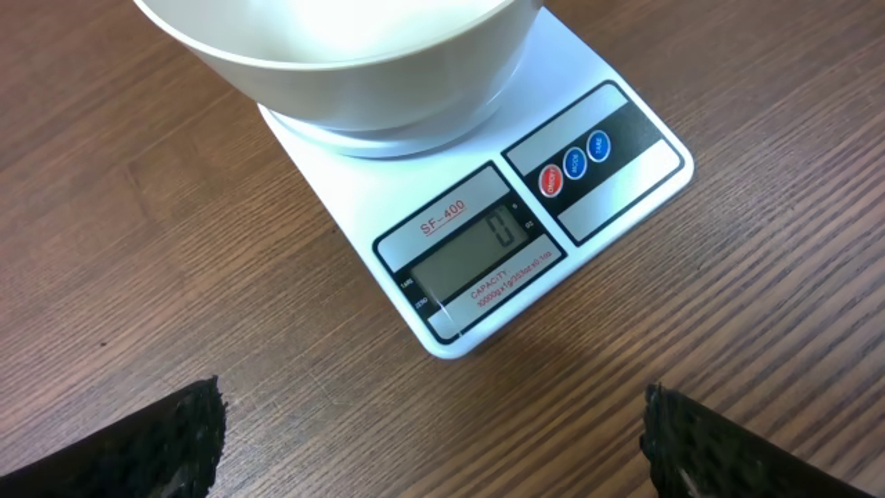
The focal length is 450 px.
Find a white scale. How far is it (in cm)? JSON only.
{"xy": [474, 219], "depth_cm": 20.1}
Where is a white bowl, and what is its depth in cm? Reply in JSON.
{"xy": [419, 68], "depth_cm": 13.7}
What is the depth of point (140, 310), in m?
0.22
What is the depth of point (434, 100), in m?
0.16
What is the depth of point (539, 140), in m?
0.21
